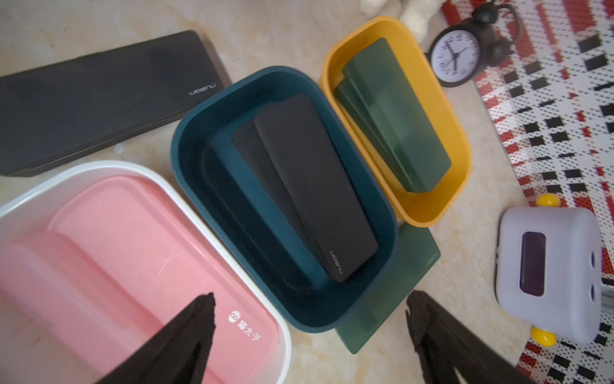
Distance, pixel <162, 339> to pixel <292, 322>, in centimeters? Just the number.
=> 16.5
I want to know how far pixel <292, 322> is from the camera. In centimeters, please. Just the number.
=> 21.0
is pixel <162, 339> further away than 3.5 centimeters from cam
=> yes
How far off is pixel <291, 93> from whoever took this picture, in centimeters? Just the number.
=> 25.3
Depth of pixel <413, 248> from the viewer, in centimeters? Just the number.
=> 32.8
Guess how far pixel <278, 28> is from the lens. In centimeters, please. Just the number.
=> 29.5
